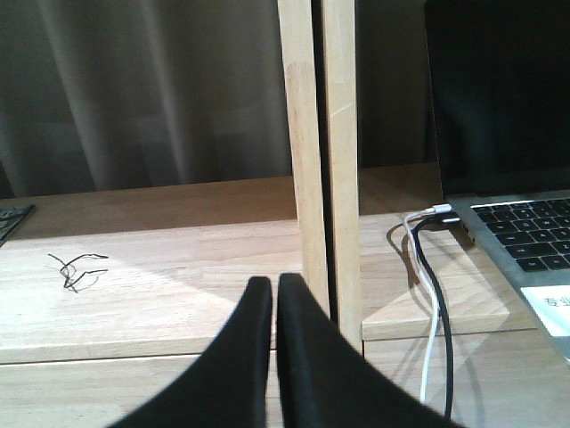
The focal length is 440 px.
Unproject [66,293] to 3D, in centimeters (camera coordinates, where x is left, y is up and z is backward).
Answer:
(19.4, -9.2, -41.7)

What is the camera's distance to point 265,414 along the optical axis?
0.06 meters

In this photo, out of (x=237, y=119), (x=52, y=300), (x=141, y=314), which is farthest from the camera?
(x=237, y=119)

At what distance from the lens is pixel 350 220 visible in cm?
30.3

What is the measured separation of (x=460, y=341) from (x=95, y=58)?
0.57m

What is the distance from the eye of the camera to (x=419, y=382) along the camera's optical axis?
36.4cm

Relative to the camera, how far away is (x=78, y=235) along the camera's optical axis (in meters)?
0.52

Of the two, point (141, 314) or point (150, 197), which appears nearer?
point (141, 314)

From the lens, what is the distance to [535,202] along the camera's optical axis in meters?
0.45

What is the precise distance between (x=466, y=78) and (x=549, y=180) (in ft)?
0.47

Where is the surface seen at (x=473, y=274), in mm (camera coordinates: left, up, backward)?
(-171, -67, -382)

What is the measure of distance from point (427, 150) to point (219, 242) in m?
0.37

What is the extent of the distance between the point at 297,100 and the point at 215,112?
416mm

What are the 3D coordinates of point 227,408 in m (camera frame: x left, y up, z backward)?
(0.007, -0.030, -0.062)

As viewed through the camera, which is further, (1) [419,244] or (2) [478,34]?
(2) [478,34]

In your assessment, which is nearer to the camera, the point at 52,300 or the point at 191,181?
the point at 52,300

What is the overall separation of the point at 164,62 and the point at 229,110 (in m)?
0.11

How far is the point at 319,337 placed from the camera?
0.279 ft

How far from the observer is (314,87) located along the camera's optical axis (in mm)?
263

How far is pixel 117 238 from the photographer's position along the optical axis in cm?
50.3

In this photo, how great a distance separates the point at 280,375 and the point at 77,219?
53.1 centimetres

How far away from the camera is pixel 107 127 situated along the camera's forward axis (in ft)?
2.19

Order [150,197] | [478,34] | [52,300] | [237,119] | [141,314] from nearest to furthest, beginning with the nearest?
[141,314]
[52,300]
[478,34]
[150,197]
[237,119]
